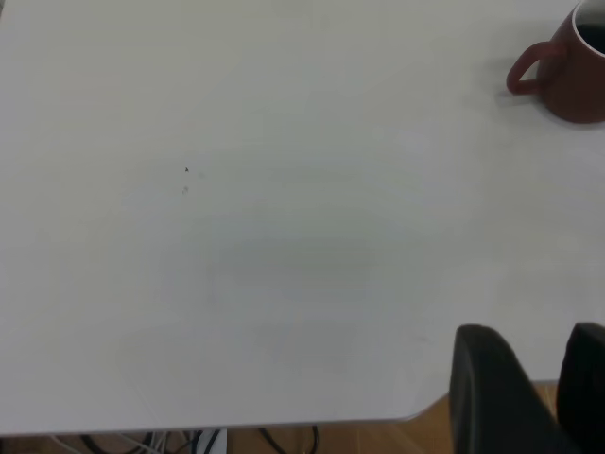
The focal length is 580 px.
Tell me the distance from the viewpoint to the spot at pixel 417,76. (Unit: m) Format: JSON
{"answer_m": 0.590}
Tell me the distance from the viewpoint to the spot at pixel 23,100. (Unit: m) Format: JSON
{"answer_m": 0.595}
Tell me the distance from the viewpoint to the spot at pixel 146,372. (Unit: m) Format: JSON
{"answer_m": 0.468}
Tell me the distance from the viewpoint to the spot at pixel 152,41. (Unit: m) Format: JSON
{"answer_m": 0.623}
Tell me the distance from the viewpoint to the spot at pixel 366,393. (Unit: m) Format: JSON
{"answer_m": 0.454}
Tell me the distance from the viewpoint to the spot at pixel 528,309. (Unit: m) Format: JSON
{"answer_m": 0.478}
